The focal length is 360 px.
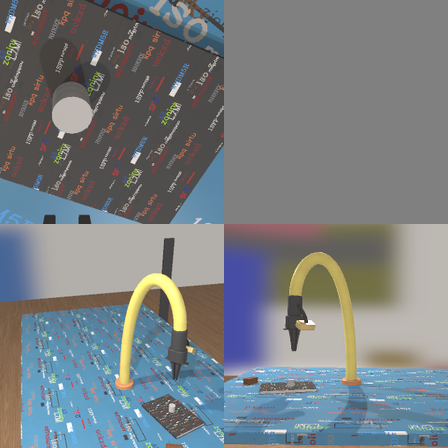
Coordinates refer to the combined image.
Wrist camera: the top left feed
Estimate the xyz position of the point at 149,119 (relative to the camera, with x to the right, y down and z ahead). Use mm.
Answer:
(27, 6, 268)

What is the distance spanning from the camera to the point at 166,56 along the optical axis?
0.249m

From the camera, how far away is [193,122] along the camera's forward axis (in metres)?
0.274

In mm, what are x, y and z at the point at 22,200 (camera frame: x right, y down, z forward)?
(-77, 76, 298)

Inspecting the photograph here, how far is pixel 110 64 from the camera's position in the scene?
0.807 ft

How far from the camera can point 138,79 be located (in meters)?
0.253

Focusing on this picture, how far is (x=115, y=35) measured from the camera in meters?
0.238

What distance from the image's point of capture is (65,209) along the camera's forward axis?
308 millimetres

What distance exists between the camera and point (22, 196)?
296mm

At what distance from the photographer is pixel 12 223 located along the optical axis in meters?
0.307
